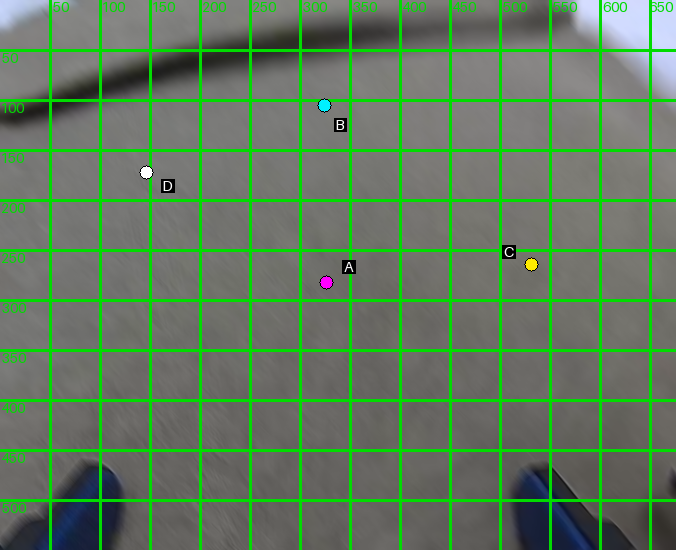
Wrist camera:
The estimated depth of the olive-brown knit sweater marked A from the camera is 149 millimetres.
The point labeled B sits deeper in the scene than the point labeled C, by 54 millimetres.
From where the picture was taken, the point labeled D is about 180 millimetres away.
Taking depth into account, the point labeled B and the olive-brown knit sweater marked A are 102 millimetres apart.
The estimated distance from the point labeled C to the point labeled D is 151 millimetres.
